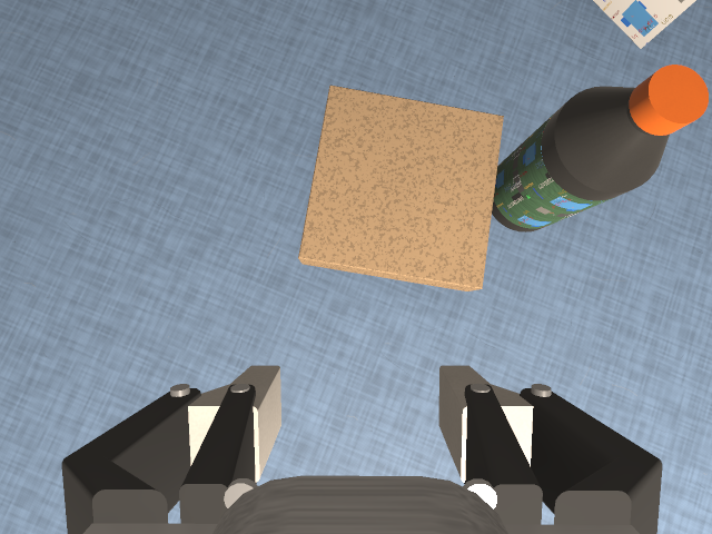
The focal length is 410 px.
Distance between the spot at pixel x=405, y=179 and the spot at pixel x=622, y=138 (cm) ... 14.4cm
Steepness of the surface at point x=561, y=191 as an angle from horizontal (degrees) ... 90°
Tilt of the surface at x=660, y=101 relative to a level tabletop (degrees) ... 0°
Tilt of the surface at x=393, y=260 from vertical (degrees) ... 90°
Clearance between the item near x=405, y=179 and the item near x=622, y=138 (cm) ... 0.5cm
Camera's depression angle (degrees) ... 83°
